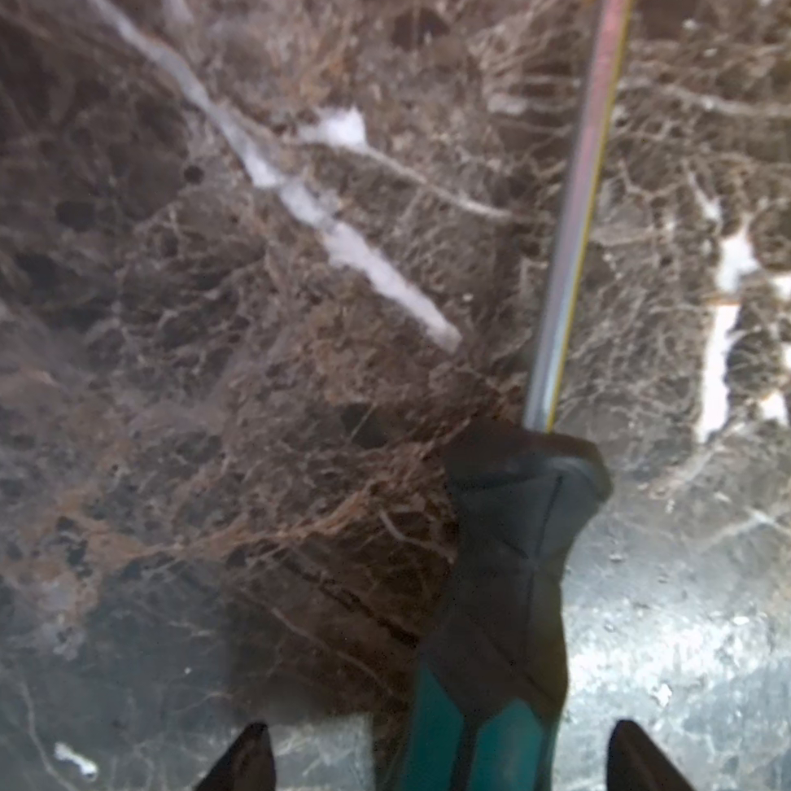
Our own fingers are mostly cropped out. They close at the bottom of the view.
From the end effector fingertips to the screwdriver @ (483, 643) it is 2.4 centimeters.
